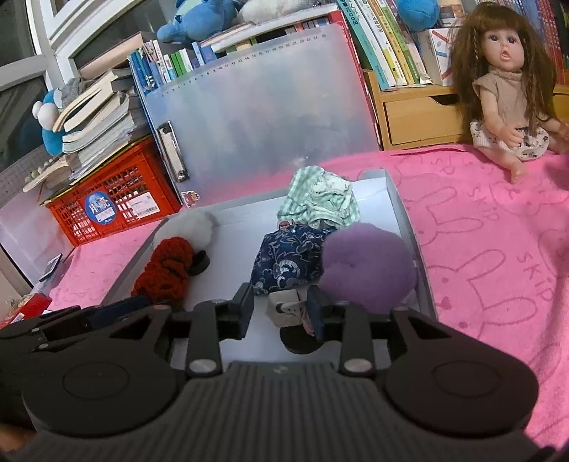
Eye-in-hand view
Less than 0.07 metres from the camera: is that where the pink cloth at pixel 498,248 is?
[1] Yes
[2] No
2
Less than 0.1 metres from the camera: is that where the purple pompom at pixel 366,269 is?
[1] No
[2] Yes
1
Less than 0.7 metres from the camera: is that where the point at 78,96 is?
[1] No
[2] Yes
2
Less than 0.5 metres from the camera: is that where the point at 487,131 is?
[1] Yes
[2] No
1
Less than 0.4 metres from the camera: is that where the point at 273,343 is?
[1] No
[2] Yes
2
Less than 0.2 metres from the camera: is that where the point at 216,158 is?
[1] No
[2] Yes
1
